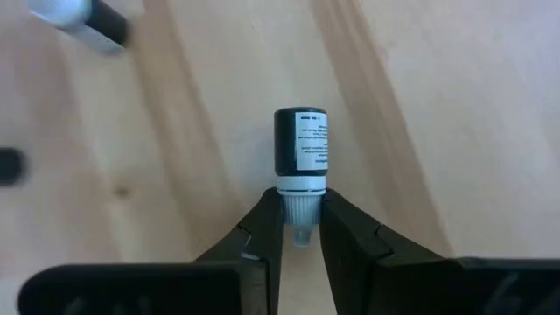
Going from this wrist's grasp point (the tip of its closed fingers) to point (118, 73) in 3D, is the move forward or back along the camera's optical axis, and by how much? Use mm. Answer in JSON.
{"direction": "forward", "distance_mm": 19}

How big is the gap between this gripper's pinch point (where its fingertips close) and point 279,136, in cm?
3.0

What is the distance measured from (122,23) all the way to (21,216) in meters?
0.10

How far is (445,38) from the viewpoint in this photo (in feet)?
0.36

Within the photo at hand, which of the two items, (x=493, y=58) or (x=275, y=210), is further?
(x=493, y=58)

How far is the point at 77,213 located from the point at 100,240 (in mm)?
17

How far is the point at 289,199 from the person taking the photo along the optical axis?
95 millimetres

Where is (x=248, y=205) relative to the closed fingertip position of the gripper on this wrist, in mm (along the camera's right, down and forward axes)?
(-23, 2, 10)

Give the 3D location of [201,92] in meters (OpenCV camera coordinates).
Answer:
(-0.033, -0.028, 0.123)

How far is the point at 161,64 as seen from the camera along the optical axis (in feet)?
0.41

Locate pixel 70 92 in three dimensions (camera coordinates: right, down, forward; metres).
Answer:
(-0.097, -0.030, 0.131)

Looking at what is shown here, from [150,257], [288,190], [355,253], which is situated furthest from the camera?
[150,257]

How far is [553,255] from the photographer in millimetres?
103

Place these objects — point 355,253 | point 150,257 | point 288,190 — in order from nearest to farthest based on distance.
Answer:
point 355,253, point 288,190, point 150,257

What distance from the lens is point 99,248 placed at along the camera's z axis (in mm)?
127

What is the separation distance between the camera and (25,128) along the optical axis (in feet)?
0.44

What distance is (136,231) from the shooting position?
0.12 meters

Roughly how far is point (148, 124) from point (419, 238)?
0.401 ft

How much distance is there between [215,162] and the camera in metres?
0.12

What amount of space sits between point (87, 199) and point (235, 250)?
4.01 inches

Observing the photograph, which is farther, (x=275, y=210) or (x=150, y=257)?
(x=150, y=257)

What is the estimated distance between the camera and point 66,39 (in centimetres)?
13.2

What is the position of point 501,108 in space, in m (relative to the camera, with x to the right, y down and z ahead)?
(0.085, -0.018, 0.107)

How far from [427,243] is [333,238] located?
0.05 metres

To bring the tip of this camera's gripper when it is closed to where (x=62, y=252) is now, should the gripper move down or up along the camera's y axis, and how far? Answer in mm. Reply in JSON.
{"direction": "down", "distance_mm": 26}

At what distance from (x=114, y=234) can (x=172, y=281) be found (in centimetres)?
11.1
